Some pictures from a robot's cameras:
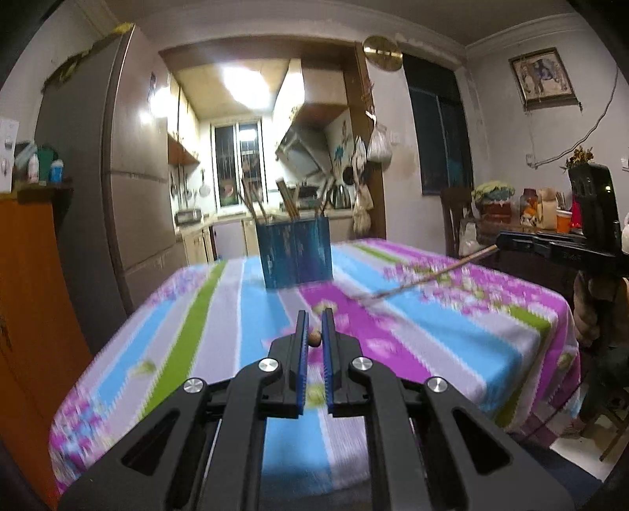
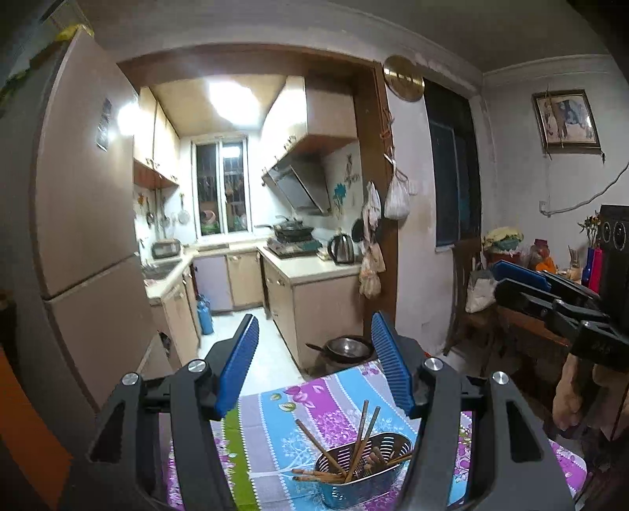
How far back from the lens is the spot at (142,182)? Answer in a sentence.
From the viewpoint of this photo, the spot at (142,182) is 73.6 inches away.

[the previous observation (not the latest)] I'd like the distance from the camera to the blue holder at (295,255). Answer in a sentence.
The z-distance from the camera to the blue holder at (295,255) is 18.9 inches.

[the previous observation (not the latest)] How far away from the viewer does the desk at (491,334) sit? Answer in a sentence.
Relative to the camera, the desk at (491,334) sits at a depth of 9.2 inches.

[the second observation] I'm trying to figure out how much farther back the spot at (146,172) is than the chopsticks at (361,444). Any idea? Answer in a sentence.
Subtracting the depth of the chopsticks at (361,444) from that of the spot at (146,172) gives 49.6 inches.

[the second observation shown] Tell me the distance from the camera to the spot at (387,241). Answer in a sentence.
The spot at (387,241) lies at roughly 54.3 inches from the camera.

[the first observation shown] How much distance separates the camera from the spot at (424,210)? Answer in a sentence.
The camera sees the spot at (424,210) at a depth of 65.6 inches.

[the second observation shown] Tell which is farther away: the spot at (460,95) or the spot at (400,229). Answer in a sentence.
Comparing how far the spot at (460,95) and the spot at (400,229) are from the camera, the farther is the spot at (460,95).

